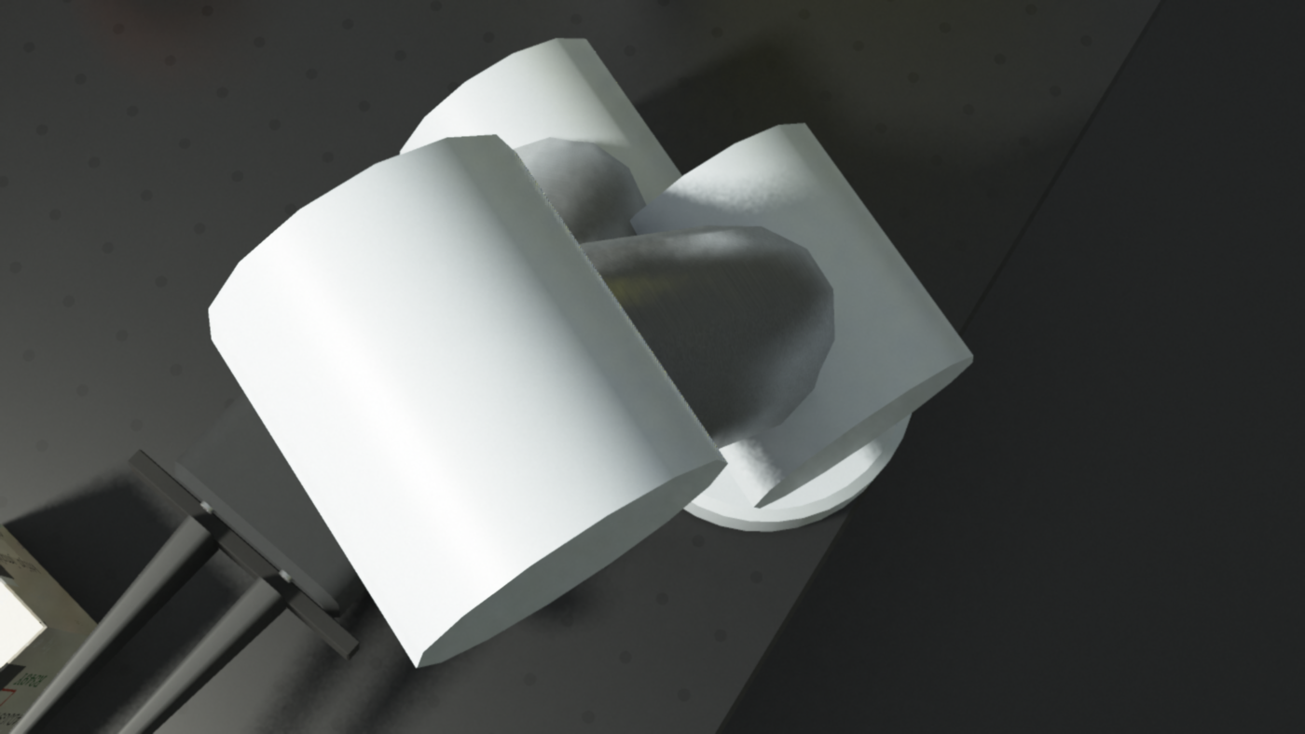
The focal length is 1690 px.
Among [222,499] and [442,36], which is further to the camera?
[442,36]

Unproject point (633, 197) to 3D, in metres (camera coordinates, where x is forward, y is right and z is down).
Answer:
(0.557, -0.006, -0.056)

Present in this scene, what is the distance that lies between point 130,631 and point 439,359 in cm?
23.9

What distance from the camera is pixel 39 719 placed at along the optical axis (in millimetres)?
529

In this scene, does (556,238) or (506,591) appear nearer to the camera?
(506,591)

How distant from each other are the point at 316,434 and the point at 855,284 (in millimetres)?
201

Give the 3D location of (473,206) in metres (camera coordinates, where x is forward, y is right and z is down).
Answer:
(0.377, -0.040, -0.036)

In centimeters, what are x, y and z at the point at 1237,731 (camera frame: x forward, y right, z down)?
(134.7, 46.6, 29.1)

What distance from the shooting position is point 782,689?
1.352 metres

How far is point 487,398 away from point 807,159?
0.206m

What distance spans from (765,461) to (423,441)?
0.180 meters

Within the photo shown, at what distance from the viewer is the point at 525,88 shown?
0.578 meters

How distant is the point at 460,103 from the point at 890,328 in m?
0.172

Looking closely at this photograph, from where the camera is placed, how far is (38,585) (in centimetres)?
61.0

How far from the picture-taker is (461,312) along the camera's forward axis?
364mm

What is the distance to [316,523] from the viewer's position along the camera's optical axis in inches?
21.43

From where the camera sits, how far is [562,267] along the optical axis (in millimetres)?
384

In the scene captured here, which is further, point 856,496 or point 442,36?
point 442,36

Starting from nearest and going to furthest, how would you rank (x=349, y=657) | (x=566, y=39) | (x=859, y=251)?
(x=859, y=251)
(x=349, y=657)
(x=566, y=39)

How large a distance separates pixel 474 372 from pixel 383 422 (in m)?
0.023

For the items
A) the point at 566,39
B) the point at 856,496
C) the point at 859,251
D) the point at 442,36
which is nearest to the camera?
the point at 859,251

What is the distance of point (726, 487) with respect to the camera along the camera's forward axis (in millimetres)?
617

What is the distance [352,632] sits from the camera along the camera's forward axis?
639 millimetres
